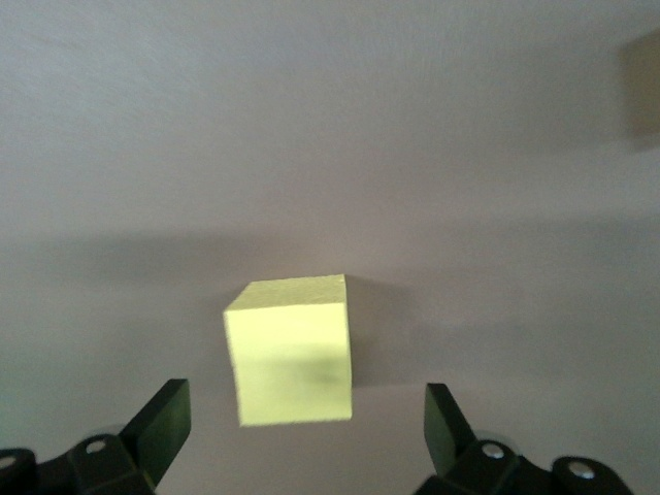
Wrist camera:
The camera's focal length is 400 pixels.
measured depth of the spot at (637, 269): 245 mm.
closer one (the spot at (42, 451), the spot at (178, 77)): The spot at (178, 77).
measured depth of the spot at (619, 320): 254 mm.
estimated depth of the spot at (66, 22): 214 mm.
